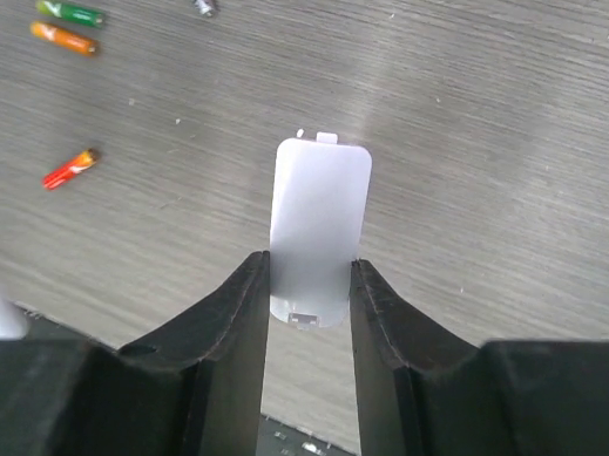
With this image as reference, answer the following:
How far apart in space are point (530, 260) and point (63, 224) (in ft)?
1.00

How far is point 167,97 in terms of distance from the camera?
0.945ft

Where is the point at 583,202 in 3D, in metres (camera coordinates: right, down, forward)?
(0.152, -0.014, 0.244)

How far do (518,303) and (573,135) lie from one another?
3.87 inches

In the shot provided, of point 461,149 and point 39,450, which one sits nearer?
point 39,450

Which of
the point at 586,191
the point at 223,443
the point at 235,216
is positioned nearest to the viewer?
the point at 223,443

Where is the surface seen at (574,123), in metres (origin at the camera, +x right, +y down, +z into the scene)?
(0.144, -0.056, 0.237)

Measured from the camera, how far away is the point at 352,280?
13.2cm

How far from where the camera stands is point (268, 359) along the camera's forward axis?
31.0 cm

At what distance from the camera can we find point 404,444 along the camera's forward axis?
62 millimetres

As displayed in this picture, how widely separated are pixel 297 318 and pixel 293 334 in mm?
156

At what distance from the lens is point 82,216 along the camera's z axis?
32.1 centimetres

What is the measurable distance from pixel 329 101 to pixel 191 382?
232 mm

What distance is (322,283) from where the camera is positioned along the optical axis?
0.475 ft

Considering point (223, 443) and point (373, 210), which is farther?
point (373, 210)

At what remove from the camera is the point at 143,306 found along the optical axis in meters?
0.33

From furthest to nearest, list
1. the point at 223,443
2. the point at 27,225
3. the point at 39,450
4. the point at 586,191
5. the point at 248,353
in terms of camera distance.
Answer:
the point at 27,225 > the point at 586,191 > the point at 248,353 > the point at 223,443 > the point at 39,450

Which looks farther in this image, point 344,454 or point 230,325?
point 344,454

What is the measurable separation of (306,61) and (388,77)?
0.05 metres

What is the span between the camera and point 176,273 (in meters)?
0.31

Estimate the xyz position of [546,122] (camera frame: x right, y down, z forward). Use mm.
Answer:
(130, -57, 240)

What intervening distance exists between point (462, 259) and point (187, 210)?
0.573ft

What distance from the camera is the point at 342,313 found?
0.15 m
